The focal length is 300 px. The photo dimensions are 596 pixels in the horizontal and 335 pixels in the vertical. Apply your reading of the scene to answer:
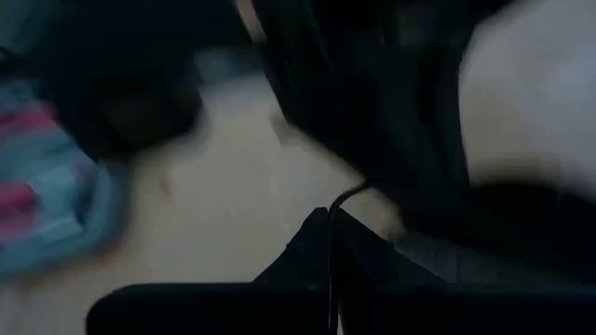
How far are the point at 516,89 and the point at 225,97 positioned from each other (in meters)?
0.224

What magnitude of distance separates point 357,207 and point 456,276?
64 mm

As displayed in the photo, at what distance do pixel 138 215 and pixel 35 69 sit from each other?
20.6cm

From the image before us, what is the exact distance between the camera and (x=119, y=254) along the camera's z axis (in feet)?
0.710

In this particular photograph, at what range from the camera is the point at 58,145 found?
0.266 metres

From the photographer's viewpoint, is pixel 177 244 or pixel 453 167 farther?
pixel 177 244

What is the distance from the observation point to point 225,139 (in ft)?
0.811

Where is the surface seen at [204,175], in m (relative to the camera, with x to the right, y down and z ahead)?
(-0.074, 0.005, 0.233)

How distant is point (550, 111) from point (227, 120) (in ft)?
0.749

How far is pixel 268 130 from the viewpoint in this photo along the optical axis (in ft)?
0.784

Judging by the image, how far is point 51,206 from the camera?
0.763 ft

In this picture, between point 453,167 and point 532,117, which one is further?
point 532,117

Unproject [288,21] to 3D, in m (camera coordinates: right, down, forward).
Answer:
(-0.003, -0.042, 0.086)

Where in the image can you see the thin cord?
(335,207)

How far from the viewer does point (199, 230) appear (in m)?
0.209

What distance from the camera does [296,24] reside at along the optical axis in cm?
8.5

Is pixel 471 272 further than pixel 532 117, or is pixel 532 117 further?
pixel 532 117

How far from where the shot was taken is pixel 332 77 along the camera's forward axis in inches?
3.39
